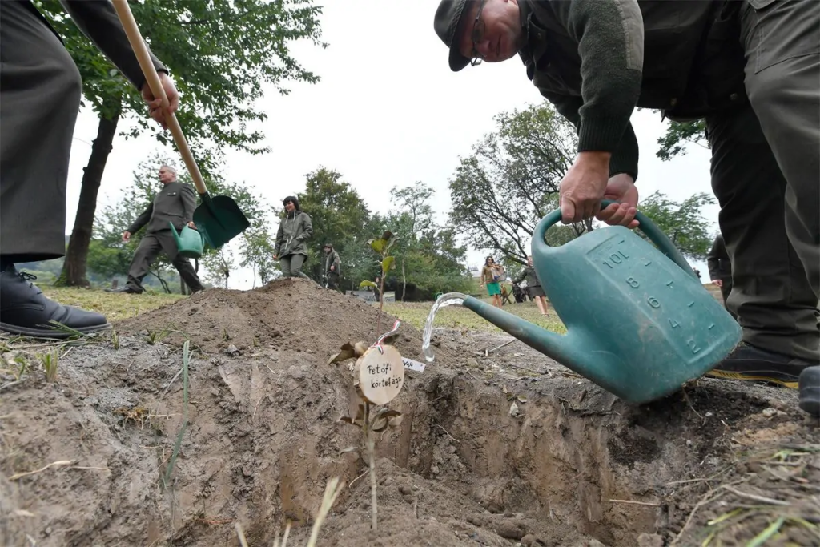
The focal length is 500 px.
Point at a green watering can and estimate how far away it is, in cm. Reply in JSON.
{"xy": [622, 311], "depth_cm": 90.5}
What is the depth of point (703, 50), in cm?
111.8
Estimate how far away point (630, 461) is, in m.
0.974
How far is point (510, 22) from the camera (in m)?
1.172
